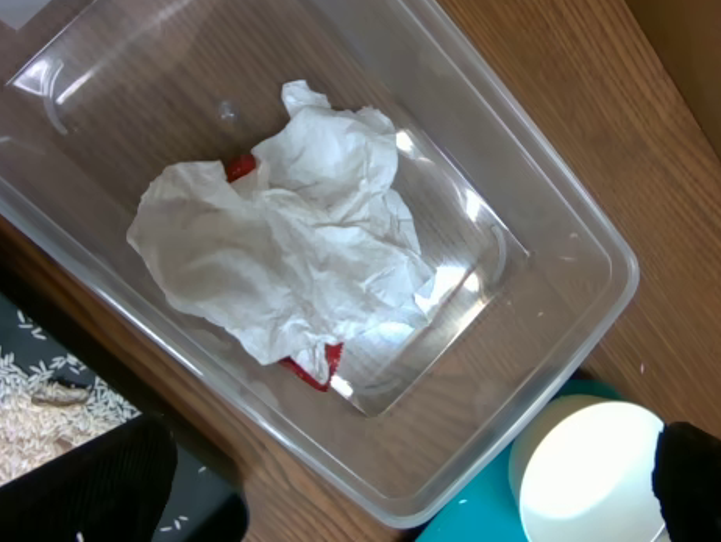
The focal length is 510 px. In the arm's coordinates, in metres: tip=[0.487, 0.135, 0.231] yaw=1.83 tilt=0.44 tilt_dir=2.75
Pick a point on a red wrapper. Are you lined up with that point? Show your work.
Red wrapper: at (331, 358)
Where the gripper would land: (322, 291)
Error right in the image ≈ 0.006 m
Error up in the image ≈ -0.038 m
Image right, in the arm's axes = (cos(yaw), sin(yaw)) = (cos(1.83), sin(1.83)) = (-0.256, 0.967)
Image up, in the arm's axes = (-sin(yaw), cos(yaw)) = (-0.967, -0.256)
Move = error right × image right + error up × image up = 0.006 × (-0.256, 0.967) + (-0.038) × (-0.967, -0.256) = (0.035, 0.016) m
Target = tip + move = (0.487, 0.135) + (0.035, 0.016) = (0.522, 0.151) m
Distance to move = √(0.035² + 0.016²) = 0.038 m
Lined up (within 0.02 m)? 0.038 ≥ 0.02, so no
